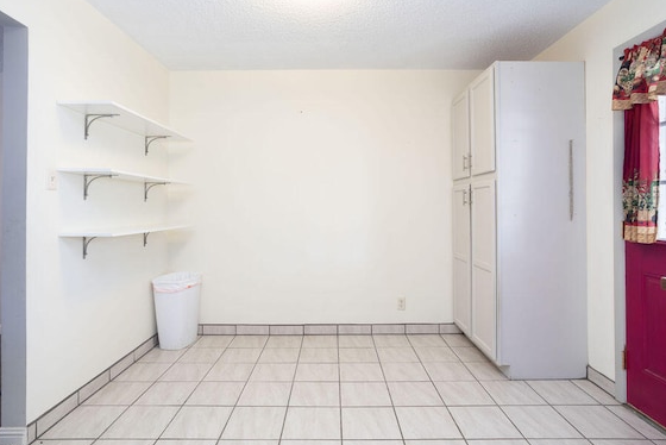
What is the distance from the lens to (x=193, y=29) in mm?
2356

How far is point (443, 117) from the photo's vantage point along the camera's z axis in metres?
3.13

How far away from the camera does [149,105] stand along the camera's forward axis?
2.74 metres

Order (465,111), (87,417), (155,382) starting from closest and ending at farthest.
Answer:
(87,417), (155,382), (465,111)

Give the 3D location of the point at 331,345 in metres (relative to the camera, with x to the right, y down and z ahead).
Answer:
(-0.02, 1.07, 2.89)

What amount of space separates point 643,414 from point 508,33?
8.50ft

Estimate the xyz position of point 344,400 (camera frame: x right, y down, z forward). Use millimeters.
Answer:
(65, 1093, 2050)

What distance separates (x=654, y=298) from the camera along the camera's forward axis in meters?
1.89

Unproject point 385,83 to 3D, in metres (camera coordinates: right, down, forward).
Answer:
(0.49, -1.30, 3.12)

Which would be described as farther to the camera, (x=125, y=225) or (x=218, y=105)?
(x=218, y=105)

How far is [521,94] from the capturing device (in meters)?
2.31

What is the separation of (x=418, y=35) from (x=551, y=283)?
79.4 inches

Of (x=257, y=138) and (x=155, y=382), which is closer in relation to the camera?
(x=155, y=382)

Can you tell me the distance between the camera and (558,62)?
2341mm

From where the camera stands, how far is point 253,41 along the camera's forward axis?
2529 mm

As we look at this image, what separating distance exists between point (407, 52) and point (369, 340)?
2507 millimetres

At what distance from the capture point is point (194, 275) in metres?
2.95

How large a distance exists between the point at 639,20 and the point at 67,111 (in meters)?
3.30

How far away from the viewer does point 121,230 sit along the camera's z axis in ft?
7.61

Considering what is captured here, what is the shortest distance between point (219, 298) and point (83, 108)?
1.86 metres

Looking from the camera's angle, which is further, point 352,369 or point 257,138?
point 257,138

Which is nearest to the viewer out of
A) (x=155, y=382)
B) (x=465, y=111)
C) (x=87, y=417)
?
(x=87, y=417)

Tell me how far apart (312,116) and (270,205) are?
923 millimetres
